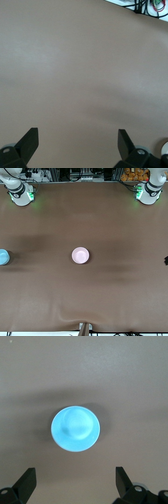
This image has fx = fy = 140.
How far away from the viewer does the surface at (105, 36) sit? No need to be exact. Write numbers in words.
Fifty-one centimetres.
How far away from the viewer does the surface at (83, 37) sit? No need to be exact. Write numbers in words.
Fifty-one centimetres.
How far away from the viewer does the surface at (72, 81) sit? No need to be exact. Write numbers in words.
Fifty-two centimetres.
